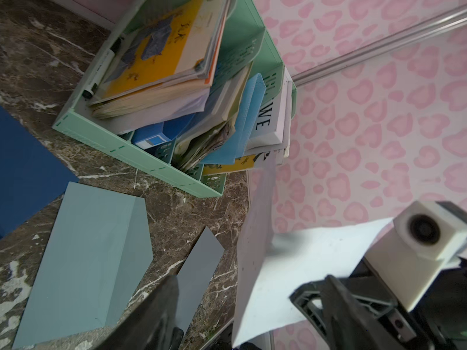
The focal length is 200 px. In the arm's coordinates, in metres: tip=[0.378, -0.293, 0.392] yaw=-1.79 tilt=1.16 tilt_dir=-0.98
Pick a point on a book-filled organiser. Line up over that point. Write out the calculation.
Book-filled organiser: pixel (98, 133)
Going straight down, the gripper lands at: (36, 248)
Gap right in the picture ≈ 0.021 m
Gap up in the picture ≈ 0.162 m
Picture right, in the arm's axes = (cos(yaw), sin(yaw)) = (cos(-1.79), sin(-1.79)) = (-0.217, -0.976)
Picture up, in the arm's axes = (-sin(yaw), cos(yaw)) = (0.976, -0.217)
Move = gap right × picture right + gap up × picture up = 0.021 × (-0.217, -0.976) + 0.162 × (0.976, -0.217) = (0.154, -0.056) m
New position = tip + move = (0.378, -0.293) + (0.154, -0.056) = (0.532, -0.349) m
Length of the move = √(0.154² + (-0.056)²) = 0.164 m
Lined up already (within 0.02 m)? 0.164 ≥ 0.02, so no
